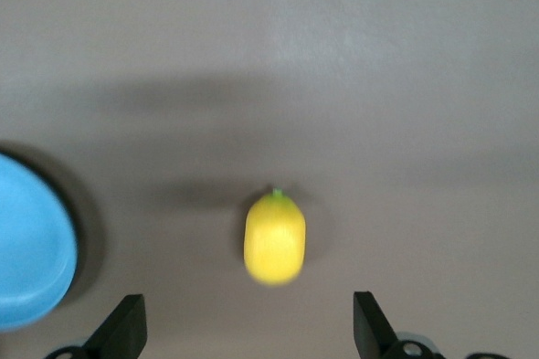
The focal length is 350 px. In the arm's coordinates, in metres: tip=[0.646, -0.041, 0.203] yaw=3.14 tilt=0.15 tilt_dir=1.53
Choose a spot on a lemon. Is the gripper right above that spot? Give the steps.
Lemon: pixel (274, 237)
Where the gripper would land: (261, 175)
Gap right in the image ≈ 0.011 m
Gap up in the image ≈ -0.041 m
Image right, in the arm's axes = (cos(yaw), sin(yaw)) = (cos(3.14), sin(3.14)) = (-1.000, 0.002)
Image up, in the arm's axes = (-sin(yaw), cos(yaw)) = (-0.002, -1.000)
Move = gap right × image right + gap up × image up = 0.011 × (-1.000, 0.002) + (-0.041) × (-0.002, -1.000) = (-0.011, 0.041) m
New position = tip + move = (0.646, -0.041) + (-0.011, 0.041) = (0.635, 0.000) m
Length of the move = √((-0.011)² + 0.041²) = 0.042 m
Lined up (within 0.02 m)? 0.042 ≥ 0.02, so no
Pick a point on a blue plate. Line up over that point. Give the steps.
Blue plate: pixel (15, 249)
Where the gripper would land: (261, 175)
Gap right in the image ≈ -0.262 m
Gap up in the image ≈ -0.075 m
Image right, in the arm's axes = (cos(yaw), sin(yaw)) = (cos(3.14), sin(3.14)) = (-1.000, 0.002)
Image up, in the arm's axes = (-sin(yaw), cos(yaw)) = (-0.002, -1.000)
Move = gap right × image right + gap up × image up = -0.262 × (-1.000, 0.002) + (-0.075) × (-0.002, -1.000) = (0.262, 0.074) m
New position = tip + move = (0.646, -0.041) + (0.262, 0.074) = (0.908, 0.033) m
Length of the move = √(0.262² + 0.074²) = 0.272 m
Lined up already (within 0.02 m)? 0.272 ≥ 0.02, so no
